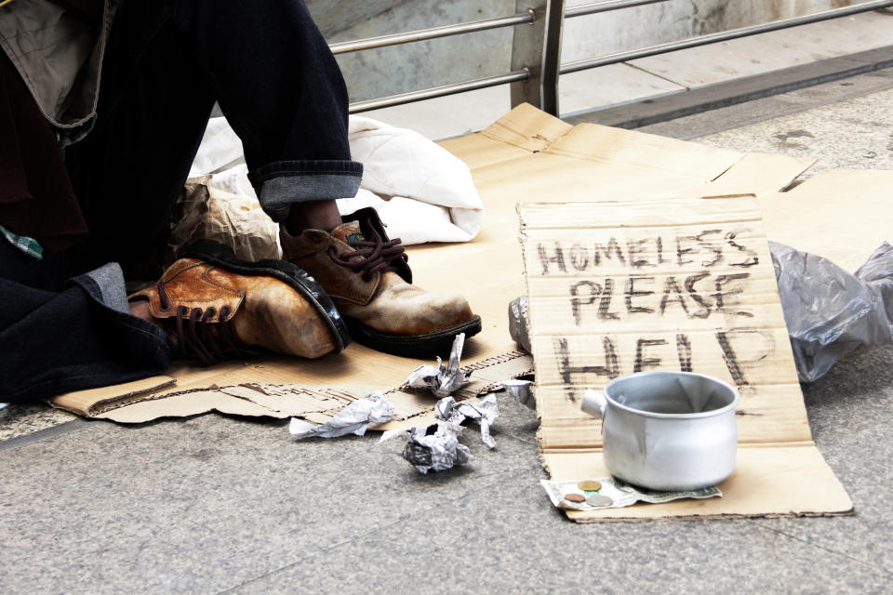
Camera distance of the crumpled paper seen at <347, 419>, in m? No need to be exact. Answer: around 1.6m
is the metal pot seen at <668, 428> further away than 2.6m from cam
Write 1 for yes and 0 for no. Answer: 0
Between the banknote seen at <614, 494> and the rolled jeans cuff seen at <303, 183>, which is further from where the shot was taken? Answer: the rolled jeans cuff
is the worn cardboard mat seen at <460, 267> closer than 1m to the camera
Write 1 for yes and 0 for no. Answer: 0
